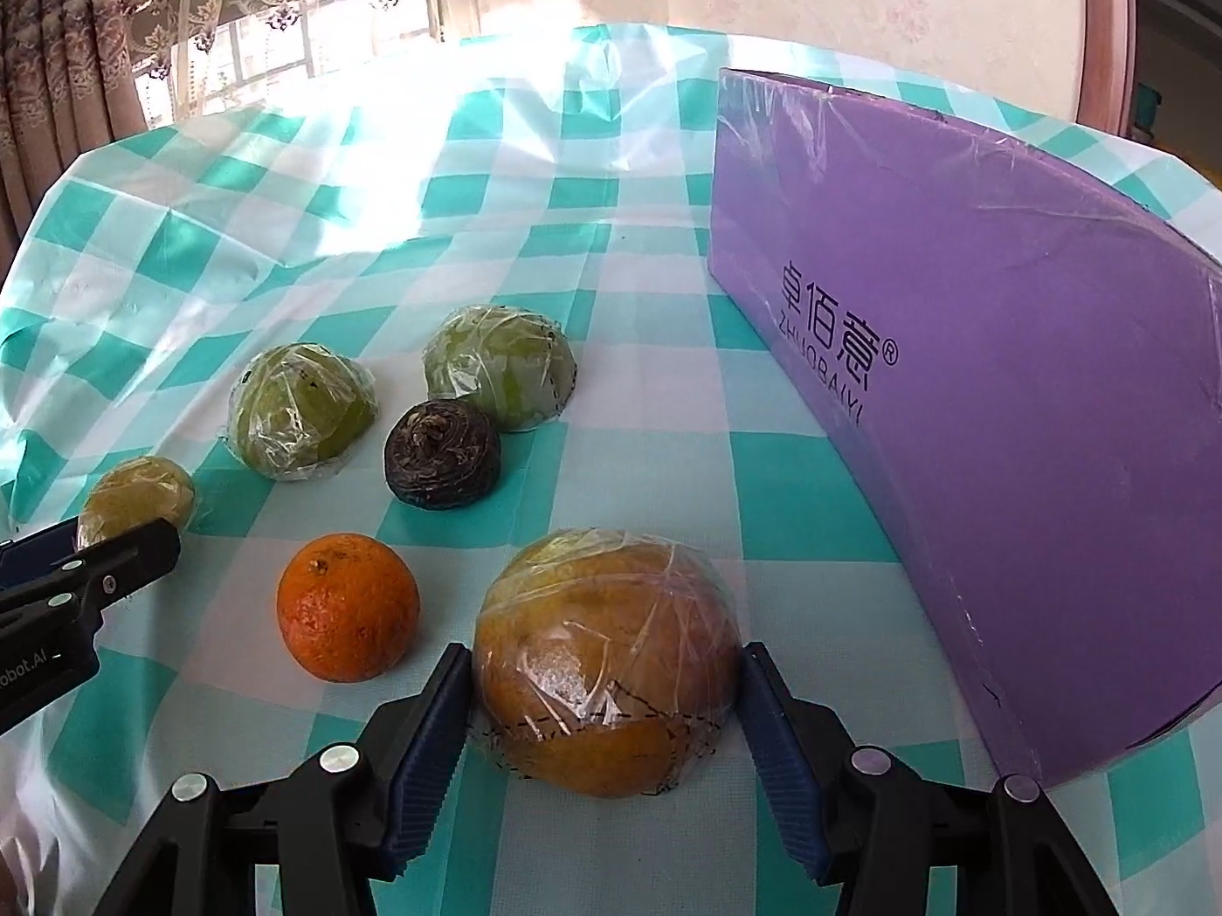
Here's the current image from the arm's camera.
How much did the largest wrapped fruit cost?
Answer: Can't tell from the photo
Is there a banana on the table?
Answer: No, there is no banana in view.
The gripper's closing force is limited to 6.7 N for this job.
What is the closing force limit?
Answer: The closing force limit is 6.7 N.
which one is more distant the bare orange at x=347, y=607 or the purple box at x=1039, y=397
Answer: bare orange
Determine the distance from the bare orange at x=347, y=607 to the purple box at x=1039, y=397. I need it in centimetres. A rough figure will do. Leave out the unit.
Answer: 15
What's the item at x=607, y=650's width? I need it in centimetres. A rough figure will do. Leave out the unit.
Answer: 5
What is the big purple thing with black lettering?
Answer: A box
